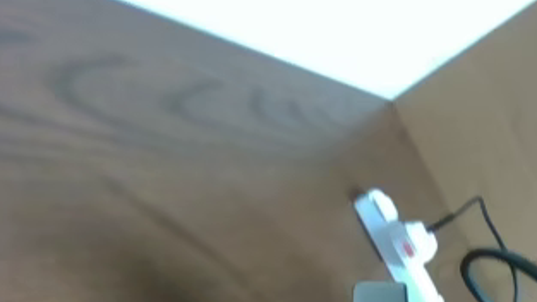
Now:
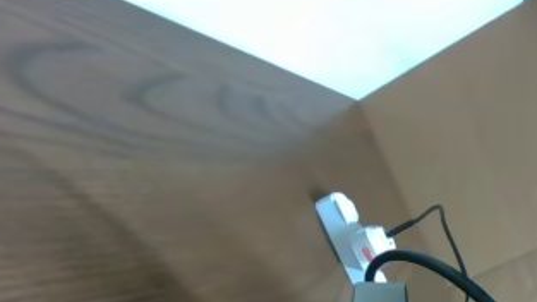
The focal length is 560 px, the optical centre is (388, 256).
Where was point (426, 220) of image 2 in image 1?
[466, 213]
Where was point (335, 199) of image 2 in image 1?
[373, 197]
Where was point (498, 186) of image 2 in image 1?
[536, 176]
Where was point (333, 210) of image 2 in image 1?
[372, 207]
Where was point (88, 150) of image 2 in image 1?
[133, 158]
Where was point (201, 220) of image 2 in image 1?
[244, 223]
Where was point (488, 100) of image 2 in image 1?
[521, 90]
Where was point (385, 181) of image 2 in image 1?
[421, 178]
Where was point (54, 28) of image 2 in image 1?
[95, 43]
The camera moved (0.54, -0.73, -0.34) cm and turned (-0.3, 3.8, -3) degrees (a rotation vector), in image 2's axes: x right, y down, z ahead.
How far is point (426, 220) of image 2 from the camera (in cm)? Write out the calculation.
Match in image 1: (466, 213)
Lens distortion: small
Without the rotation = (466, 213) rotated by (0.3, -3.8, 3) degrees = (431, 214)
Parallax in y = 214 − 220 = -6 px, too small to triangulate
Depth by eye ≈ 108.6 cm
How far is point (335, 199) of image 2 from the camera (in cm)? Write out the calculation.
Match in image 1: (373, 197)
Lens distortion: small
Without the rotation = (373, 197) rotated by (0.3, -3.8, 3) degrees = (339, 192)
Parallax in y = 192 − 199 = -7 px, too small to triangulate
Depth by eye ≈ 68.1 cm
